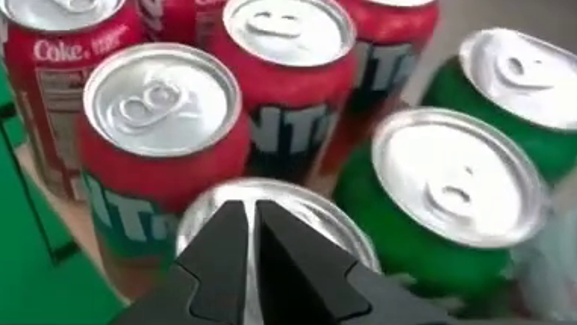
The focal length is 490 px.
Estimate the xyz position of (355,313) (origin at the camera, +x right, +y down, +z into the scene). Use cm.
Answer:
(0.8, 1.9, 6.3)

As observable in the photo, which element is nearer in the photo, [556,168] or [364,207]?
[364,207]

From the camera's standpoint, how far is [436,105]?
212mm

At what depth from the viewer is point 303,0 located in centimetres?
21.2

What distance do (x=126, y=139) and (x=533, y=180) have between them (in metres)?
0.131

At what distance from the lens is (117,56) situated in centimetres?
17.2

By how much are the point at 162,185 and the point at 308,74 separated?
0.071 m

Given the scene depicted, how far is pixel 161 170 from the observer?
0.153 meters

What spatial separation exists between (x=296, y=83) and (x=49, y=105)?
104mm

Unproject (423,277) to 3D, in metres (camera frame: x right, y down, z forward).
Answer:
(0.041, 0.035, 0.160)

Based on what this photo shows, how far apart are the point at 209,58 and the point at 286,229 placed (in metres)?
0.104

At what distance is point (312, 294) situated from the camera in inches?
2.73

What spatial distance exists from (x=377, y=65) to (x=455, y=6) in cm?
221.2

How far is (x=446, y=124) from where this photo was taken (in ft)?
0.589

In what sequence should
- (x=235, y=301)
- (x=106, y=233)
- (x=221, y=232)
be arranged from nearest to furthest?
(x=235, y=301) → (x=221, y=232) → (x=106, y=233)

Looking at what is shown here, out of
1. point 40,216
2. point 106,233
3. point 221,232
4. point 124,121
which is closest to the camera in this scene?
point 221,232

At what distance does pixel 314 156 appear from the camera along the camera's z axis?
23.0 centimetres

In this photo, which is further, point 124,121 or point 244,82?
point 244,82

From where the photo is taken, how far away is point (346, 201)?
0.575 feet

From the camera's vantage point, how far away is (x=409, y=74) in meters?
0.255

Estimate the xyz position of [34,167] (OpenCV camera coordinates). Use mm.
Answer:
(-149, 3, 271)

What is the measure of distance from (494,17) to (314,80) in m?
2.300

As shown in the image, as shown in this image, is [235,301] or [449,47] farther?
[449,47]
